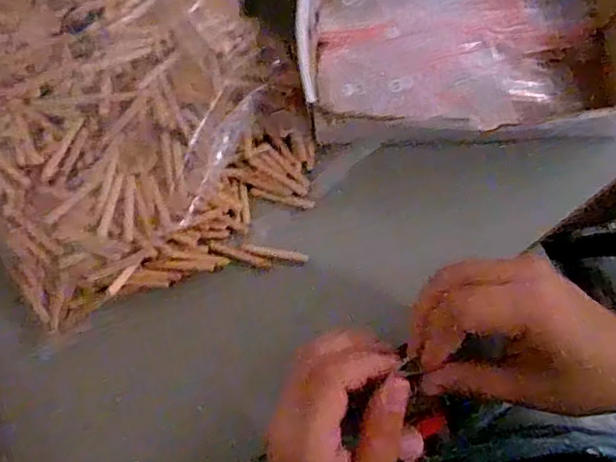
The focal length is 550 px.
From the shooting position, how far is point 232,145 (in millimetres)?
400

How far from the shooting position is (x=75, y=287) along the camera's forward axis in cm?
38.5

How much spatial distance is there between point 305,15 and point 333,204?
5.56 inches

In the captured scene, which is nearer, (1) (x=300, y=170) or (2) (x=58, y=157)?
(2) (x=58, y=157)

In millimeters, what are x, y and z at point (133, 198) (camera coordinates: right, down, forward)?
(-124, -25, 393)

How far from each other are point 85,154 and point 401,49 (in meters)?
0.247

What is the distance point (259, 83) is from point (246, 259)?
13.0 centimetres

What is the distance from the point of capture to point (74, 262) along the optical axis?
38.1 centimetres

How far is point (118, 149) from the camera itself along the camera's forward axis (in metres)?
0.388

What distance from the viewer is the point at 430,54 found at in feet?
1.333

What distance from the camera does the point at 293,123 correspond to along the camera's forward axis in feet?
1.354

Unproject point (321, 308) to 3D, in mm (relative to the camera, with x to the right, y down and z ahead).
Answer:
(10, 53, 406)

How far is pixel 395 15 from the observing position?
1.385ft

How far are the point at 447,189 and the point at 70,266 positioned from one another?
0.272 meters

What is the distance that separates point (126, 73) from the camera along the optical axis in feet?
1.238

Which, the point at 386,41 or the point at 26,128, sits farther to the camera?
the point at 386,41

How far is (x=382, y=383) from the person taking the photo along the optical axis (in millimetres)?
297

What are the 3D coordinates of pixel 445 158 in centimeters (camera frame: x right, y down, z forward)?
(10.3, -5.6, 40.5)

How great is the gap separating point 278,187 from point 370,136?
0.079m

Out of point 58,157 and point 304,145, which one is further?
point 304,145

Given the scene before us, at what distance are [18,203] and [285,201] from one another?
181 millimetres
